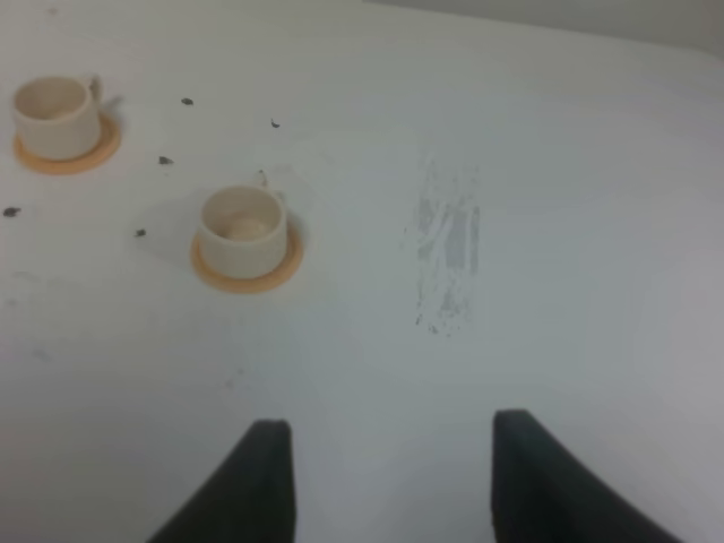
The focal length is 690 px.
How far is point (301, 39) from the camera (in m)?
0.65
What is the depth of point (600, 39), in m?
0.69
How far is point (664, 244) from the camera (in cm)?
51.2
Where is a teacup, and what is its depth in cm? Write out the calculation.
Pixel: (57, 110)
Endpoints: (56, 77), (60, 160)
Apparent size = sqrt((60 - 56)^2 + (160 - 77)^2) = 83 px
True size ≈ 6.2 cm
Depth = focal length * true size / apparent size = 690 * 6.2 / 83 = 51.5 cm
